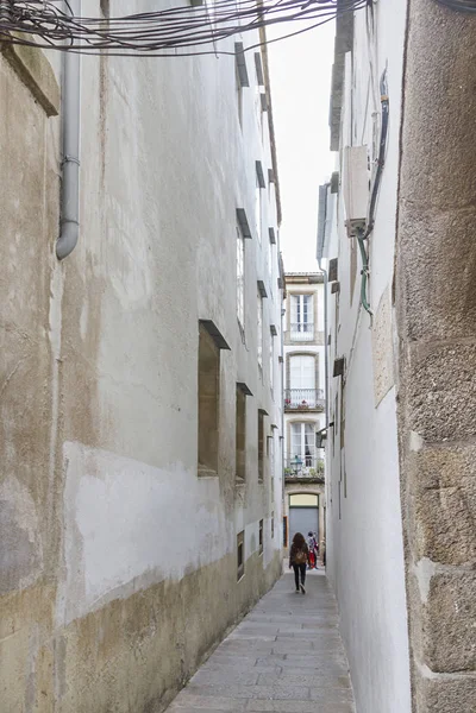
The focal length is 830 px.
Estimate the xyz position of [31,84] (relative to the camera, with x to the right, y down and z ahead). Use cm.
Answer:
(-98, -129, 393)

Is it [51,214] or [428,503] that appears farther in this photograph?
[51,214]

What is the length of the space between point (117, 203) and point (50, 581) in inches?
97.3

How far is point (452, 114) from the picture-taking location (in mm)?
2785

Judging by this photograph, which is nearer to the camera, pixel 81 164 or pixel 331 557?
pixel 81 164

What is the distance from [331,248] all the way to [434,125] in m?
15.8

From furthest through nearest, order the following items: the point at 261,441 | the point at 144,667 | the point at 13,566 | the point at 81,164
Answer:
the point at 261,441 → the point at 144,667 → the point at 81,164 → the point at 13,566

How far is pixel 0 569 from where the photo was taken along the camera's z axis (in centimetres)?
346

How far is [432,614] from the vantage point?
101 inches

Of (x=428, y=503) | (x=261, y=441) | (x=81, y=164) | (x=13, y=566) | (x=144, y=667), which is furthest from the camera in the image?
(x=261, y=441)

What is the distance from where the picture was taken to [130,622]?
5.40 m

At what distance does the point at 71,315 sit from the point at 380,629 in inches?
90.4

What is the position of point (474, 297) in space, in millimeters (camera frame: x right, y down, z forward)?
(804, -201, 2822)

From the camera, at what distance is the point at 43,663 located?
12.7 feet

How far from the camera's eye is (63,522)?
4164mm

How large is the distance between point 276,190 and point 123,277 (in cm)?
1942

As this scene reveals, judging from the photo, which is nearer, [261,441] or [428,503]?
[428,503]

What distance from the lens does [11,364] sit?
144 inches

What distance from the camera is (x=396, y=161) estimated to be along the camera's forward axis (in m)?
3.18

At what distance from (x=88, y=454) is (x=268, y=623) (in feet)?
25.9

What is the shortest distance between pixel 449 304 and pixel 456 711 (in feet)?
4.26

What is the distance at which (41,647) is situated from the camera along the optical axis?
12.7 feet

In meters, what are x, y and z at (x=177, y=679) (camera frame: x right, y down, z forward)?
(-0.49, 2.63, 6.75)
